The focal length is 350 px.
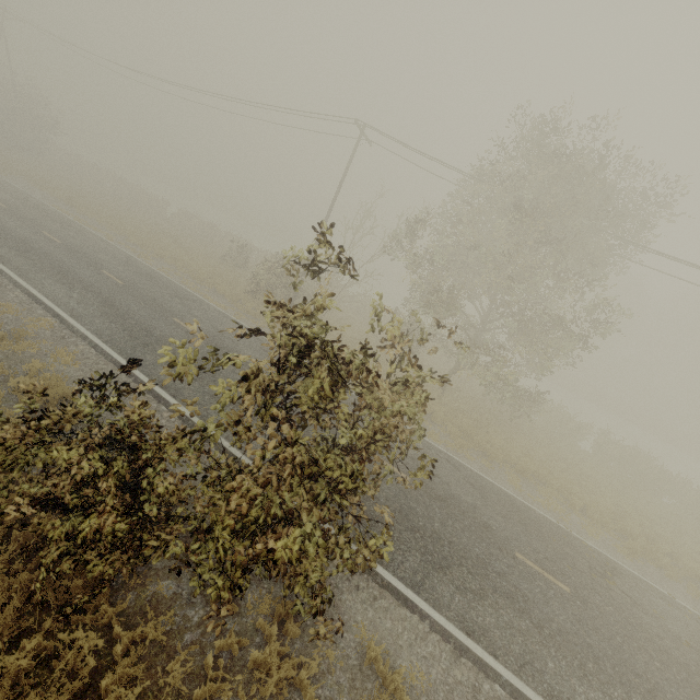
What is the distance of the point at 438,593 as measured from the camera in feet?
25.5

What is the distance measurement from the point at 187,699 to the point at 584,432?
26.4m

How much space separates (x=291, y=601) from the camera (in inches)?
257

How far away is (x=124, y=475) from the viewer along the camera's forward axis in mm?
4137

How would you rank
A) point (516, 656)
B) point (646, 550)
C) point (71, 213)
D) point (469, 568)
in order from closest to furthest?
point (516, 656)
point (469, 568)
point (646, 550)
point (71, 213)

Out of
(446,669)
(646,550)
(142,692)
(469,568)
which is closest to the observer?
(142,692)

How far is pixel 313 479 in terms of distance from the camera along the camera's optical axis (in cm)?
565

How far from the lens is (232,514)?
477cm

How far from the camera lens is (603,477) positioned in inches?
754

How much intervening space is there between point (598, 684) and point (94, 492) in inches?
404

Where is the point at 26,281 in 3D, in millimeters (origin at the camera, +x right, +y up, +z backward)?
(-11896, 2516, -12883)

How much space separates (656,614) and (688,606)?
2.45 m

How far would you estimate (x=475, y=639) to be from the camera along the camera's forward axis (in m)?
7.15

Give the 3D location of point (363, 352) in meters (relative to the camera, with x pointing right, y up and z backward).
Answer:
(0.20, -0.04, -5.09)

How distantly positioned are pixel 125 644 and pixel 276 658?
2173mm

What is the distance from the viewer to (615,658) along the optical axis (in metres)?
8.01

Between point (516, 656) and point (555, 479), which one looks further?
point (555, 479)

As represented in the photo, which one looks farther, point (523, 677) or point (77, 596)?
point (523, 677)

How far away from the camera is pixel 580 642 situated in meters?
8.04
